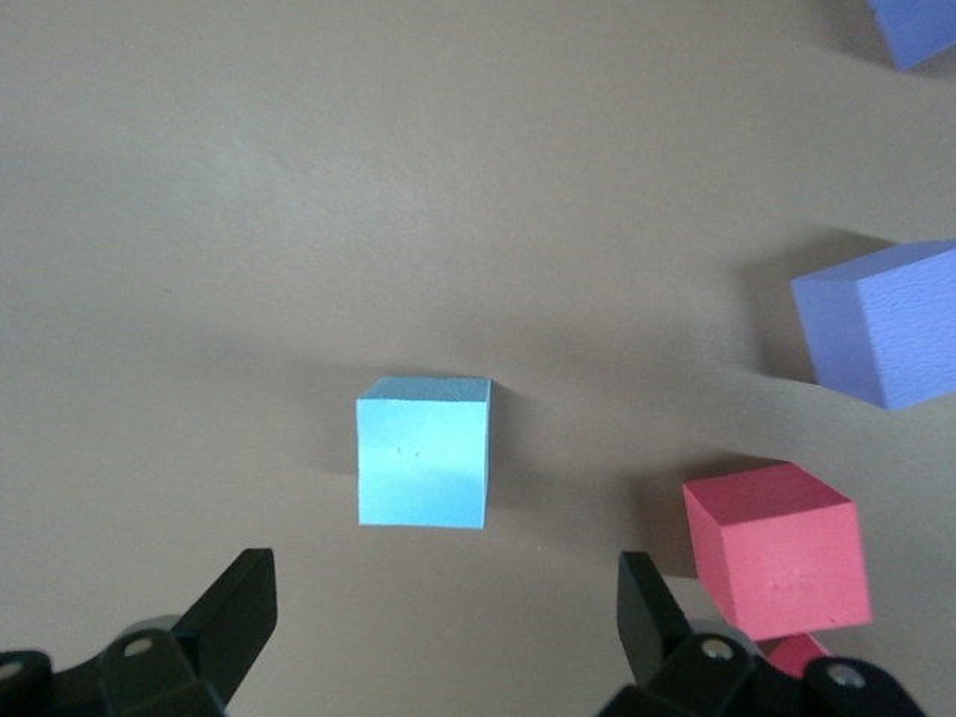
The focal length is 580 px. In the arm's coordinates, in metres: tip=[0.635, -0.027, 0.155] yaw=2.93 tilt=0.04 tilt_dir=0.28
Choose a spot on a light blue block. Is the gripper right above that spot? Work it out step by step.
Light blue block: pixel (423, 426)
Where the gripper would land: (469, 475)
Offset right in the picture ~ -0.021 m
Offset up in the picture ~ 0.024 m
Picture right, in the arm's axes = (cos(yaw), sin(yaw)) = (cos(2.93), sin(2.93)) = (-0.978, 0.210)
Picture up, in the arm's axes = (-sin(yaw), cos(yaw)) = (-0.210, -0.978)
Move = offset right * picture right + offset up * picture up = -0.021 * (-0.978, 0.210) + 0.024 * (-0.210, -0.978) = (0.015, -0.028) m
New position = tip + move = (0.635, -0.027) + (0.015, -0.028) = (0.650, -0.055) m
Length of the move = sqrt(0.015**2 + (-0.028)**2) = 0.032 m
Lined up (within 0.02 m)? 0.032 >= 0.02, so no
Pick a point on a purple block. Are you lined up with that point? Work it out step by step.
Purple block: pixel (917, 29)
Where the gripper would land: (469, 475)
Offset right in the picture ~ 0.209 m
Offset up in the picture ~ 0.202 m
Picture right, in the arm's axes = (cos(yaw), sin(yaw)) = (cos(2.93), sin(2.93)) = (-0.978, 0.210)
Picture up, in the arm's axes = (-sin(yaw), cos(yaw)) = (-0.210, -0.978)
Move = offset right * picture right + offset up * picture up = 0.209 * (-0.978, 0.210) + 0.202 * (-0.210, -0.978) = (-0.247, -0.154) m
New position = tip + move = (0.635, -0.027) + (-0.247, -0.154) = (0.388, -0.181) m
Length of the move = sqrt((-0.247)**2 + (-0.154)**2) = 0.291 m
Lined up (within 0.02 m)? 0.291 >= 0.02, so no
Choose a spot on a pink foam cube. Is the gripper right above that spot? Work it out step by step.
Pink foam cube: pixel (778, 545)
Where the gripper would land: (469, 475)
Offset right in the picture ~ 0.142 m
Offset up in the picture ~ -0.033 m
Picture right, in the arm's axes = (cos(yaw), sin(yaw)) = (cos(2.93), sin(2.93)) = (-0.978, 0.210)
Picture up, in the arm's axes = (-sin(yaw), cos(yaw)) = (-0.210, -0.978)
Move = offset right * picture right + offset up * picture up = 0.142 * (-0.978, 0.210) + (-0.033) * (-0.210, -0.978) = (-0.132, 0.062) m
New position = tip + move = (0.635, -0.027) + (-0.132, 0.062) = (0.503, 0.035) m
Length of the move = sqrt((-0.132)**2 + 0.062**2) = 0.146 m
Lined up (within 0.02 m)? 0.146 >= 0.02, so no
